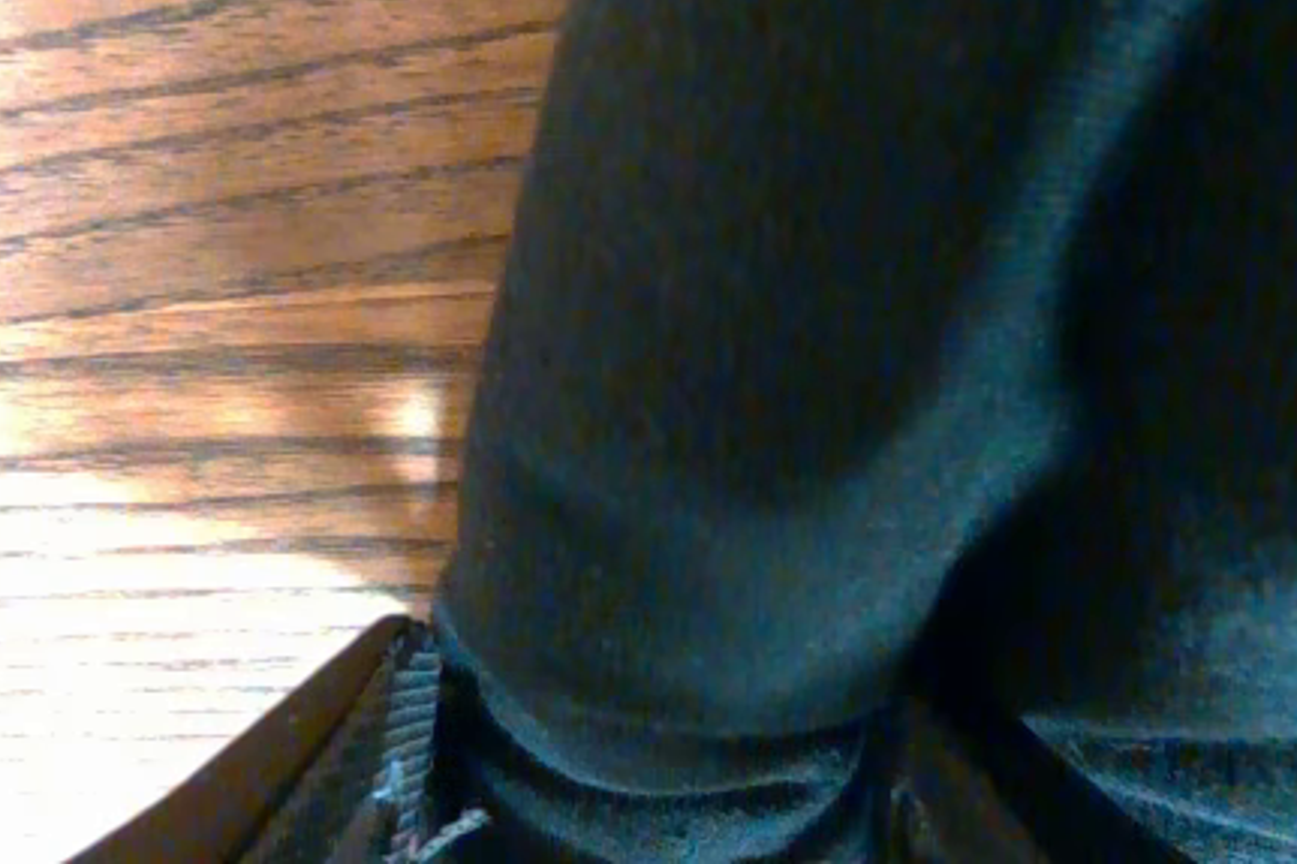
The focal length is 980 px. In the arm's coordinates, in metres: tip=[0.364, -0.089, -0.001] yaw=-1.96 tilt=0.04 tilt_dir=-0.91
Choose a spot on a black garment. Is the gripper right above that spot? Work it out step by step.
Black garment: pixel (1048, 371)
Spot straight below the gripper: (643, 671)
Error right in the image ≈ 0.034 m
Error up in the image ≈ 0.032 m
Image right, in the arm's axes = (cos(yaw), sin(yaw)) = (cos(-1.96), sin(-1.96)) = (-0.379, -0.925)
Image up, in the arm's axes = (-sin(yaw), cos(yaw)) = (0.925, -0.379)
Move = error right × image right + error up × image up = 0.034 × (-0.379, -0.925) + 0.032 × (0.925, -0.379) = (0.017, -0.044) m
Target = tip + move = (0.364, -0.089) + (0.017, -0.044) = (0.381, -0.133) m
Distance to move = √(0.017² + (-0.044)²) = 0.047 m
Lined up (within 0.02 m)? 0.047 ≥ 0.02, so no
